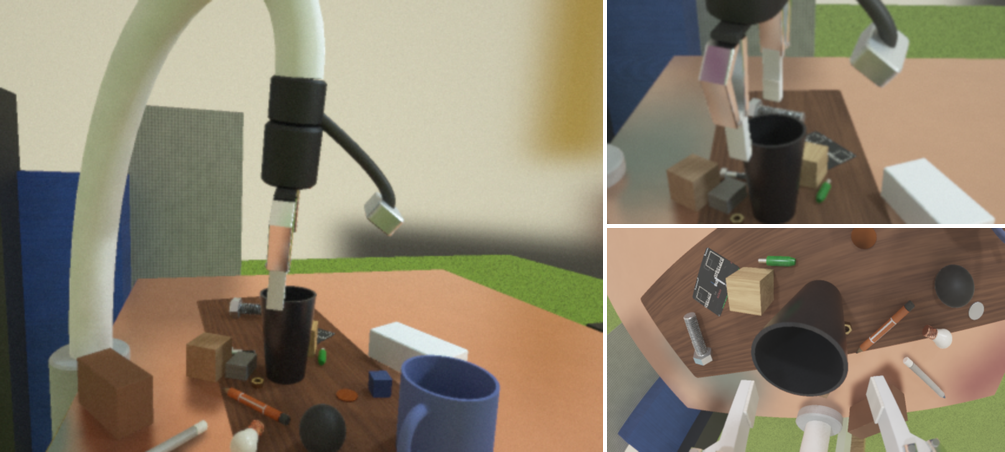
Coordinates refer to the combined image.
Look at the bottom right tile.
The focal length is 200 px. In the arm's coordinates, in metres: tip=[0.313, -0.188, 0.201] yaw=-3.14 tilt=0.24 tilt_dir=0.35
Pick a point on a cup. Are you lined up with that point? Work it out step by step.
Cup: at (803, 348)
Going straight down, the gripper lands at: (830, 311)
Gap right in the image ≈ -0.020 m
Gap up in the image ≈ -0.016 m
Image right, in the arm's axes = (cos(yaw), sin(yaw)) = (cos(-3.14), sin(-3.14)) = (-1.000, -0.002)
Image up, in the arm's axes = (-sin(yaw), cos(yaw)) = (0.002, -1.000)
Move = gap right × image right + gap up × image up = -0.020 × (-1.000, -0.002) + (-0.016) × (0.002, -1.000) = (0.020, 0.016) m
Goal = tip + move = (0.313, -0.188) + (0.020, 0.016) = (0.333, -0.172) m
Length of the move = √(0.020² + 0.016²) = 0.026 m
Lined up (within 0.02 m)? 0.026 ≥ 0.02, so no
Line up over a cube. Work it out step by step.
Cube: at (750, 290)
Going straight down, the gripper lands at: (830, 311)
Gap right in the image ≈ -0.076 m
Gap up in the image ≈ 0.034 m
Image right, in the arm's axes = (cos(yaw), sin(yaw)) = (cos(-3.14), sin(-3.14)) = (-1.000, -0.002)
Image up, in the arm's axes = (-sin(yaw), cos(yaw)) = (0.002, -1.000)
Move = gap right × image right + gap up × image up = -0.076 × (-1.000, -0.002) + 0.034 × (0.002, -1.000) = (0.076, -0.034) m
Goal = tip + move = (0.313, -0.188) + (0.076, -0.034) = (0.389, -0.222) m
Length of the move = √(0.076² + (-0.034)²) = 0.083 m
Already lined up (within 0.02 m)? 0.083 ≥ 0.02, so no
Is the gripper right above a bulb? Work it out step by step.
Bulb: at (938, 336)
Going straight down, the gripper lands at: (830, 311)
Gap right in the image ≈ 0.127 m
Gap up in the image ≈ -0.007 m
Image right, in the arm's axes = (cos(yaw), sin(yaw)) = (cos(-3.14), sin(-3.14)) = (-1.000, -0.002)
Image up, in the arm's axes = (-sin(yaw), cos(yaw)) = (0.002, -1.000)
Move = gap right × image right + gap up × image up = 0.127 × (-1.000, -0.002) + (-0.007) × (0.002, -1.000) = (-0.127, 0.007) m
Goal = tip + move = (0.313, -0.188) + (-0.127, 0.007) = (0.186, -0.181) m
Length of the move = √((-0.127)² + 0.007²) = 0.127 m
Lined up (within 0.02 m)? 0.127 ≥ 0.02, so no
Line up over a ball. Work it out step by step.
Ball: at (954, 285)
Going straight down, the gripper lands at: (830, 311)
Gap right in the image ≈ 0.113 m
Gap up in the image ≈ 0.060 m
Image right, in the arm's axes = (cos(yaw), sin(yaw)) = (cos(-3.14), sin(-3.14)) = (-1.000, -0.002)
Image up, in the arm's axes = (-sin(yaw), cos(yaw)) = (0.002, -1.000)
Move = gap right × image right + gap up × image up = 0.113 × (-1.000, -0.002) + 0.060 × (0.002, -1.000) = (-0.113, -0.060) m
Goal = tip + move = (0.313, -0.188) + (-0.113, -0.060) = (0.200, -0.248) m
Length of the move = √((-0.113)² + (-0.060)²) = 0.128 m
Already lined up (within 0.02 m)? 0.128 ≥ 0.02, so no
